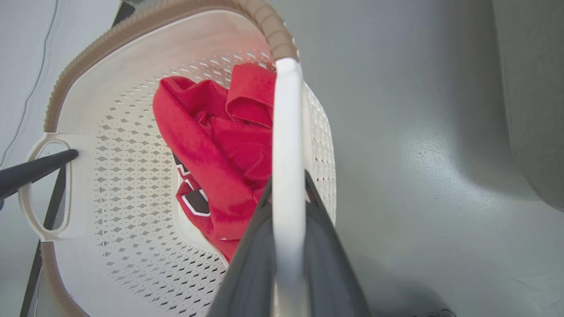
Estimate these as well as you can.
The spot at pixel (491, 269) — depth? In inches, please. 12.1 inches.
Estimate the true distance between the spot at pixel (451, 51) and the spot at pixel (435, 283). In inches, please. 13.6 inches.
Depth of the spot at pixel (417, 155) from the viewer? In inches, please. 12.5 inches.
